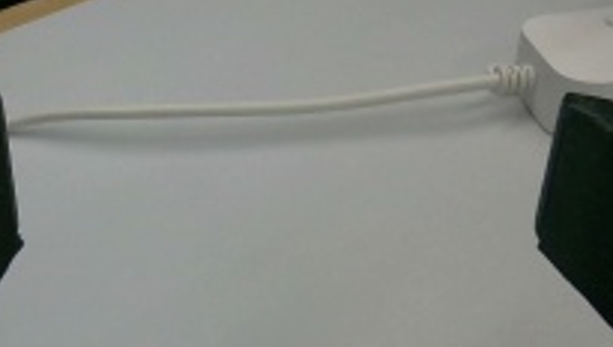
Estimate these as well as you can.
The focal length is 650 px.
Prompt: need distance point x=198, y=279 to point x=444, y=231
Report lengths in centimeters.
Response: 9.6

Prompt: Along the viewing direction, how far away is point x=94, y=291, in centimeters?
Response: 24.1

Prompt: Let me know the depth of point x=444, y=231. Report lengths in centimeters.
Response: 25.7

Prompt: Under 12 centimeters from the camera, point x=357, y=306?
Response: No.

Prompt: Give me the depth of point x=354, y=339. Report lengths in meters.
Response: 0.218

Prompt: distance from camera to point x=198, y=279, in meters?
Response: 0.244

